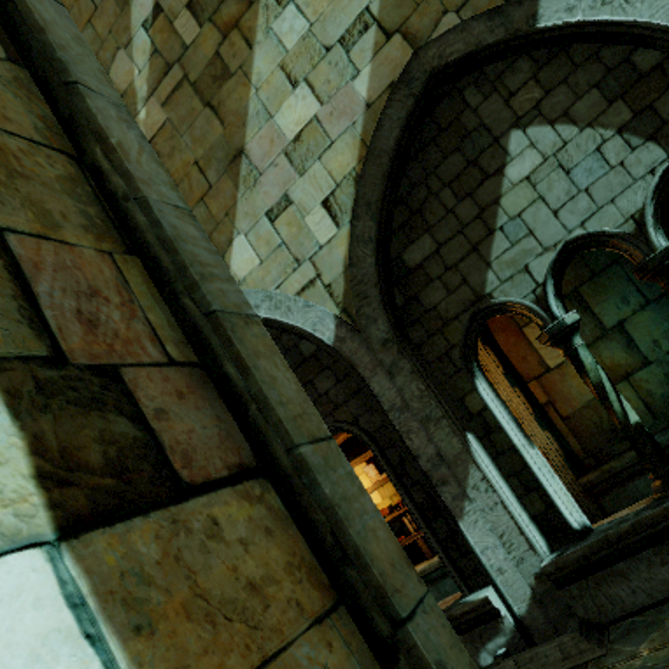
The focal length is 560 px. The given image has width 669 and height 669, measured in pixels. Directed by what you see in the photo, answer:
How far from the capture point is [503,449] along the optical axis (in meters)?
5.55

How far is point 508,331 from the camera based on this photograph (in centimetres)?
915

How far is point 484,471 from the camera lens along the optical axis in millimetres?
5471

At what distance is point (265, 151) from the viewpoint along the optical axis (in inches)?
272

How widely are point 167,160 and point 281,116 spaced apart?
173 centimetres

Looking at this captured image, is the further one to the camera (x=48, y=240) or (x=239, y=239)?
(x=239, y=239)

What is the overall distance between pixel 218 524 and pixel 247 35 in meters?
6.42

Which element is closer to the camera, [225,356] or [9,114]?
[225,356]

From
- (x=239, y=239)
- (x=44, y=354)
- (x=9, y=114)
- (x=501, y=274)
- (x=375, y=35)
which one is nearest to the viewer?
(x=44, y=354)

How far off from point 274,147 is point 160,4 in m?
2.57

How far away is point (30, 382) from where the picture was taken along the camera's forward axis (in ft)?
6.41

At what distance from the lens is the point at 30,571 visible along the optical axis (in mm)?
1497

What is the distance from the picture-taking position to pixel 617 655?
13.8 ft

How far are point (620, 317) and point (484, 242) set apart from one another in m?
3.91

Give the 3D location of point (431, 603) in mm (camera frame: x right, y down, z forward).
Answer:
(505, 1396, 2720)

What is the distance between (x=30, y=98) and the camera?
3258 millimetres

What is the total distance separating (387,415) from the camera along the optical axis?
5.98 meters

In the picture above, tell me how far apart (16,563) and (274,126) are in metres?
6.13

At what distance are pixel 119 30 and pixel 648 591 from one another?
8.93m

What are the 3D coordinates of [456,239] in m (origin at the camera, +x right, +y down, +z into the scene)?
(1.23, -0.91, 5.89)

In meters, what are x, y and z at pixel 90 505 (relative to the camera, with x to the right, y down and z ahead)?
(-0.81, 0.57, 1.79)

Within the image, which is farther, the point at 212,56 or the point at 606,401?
the point at 212,56

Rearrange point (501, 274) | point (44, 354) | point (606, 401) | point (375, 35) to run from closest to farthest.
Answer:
point (44, 354)
point (606, 401)
point (501, 274)
point (375, 35)
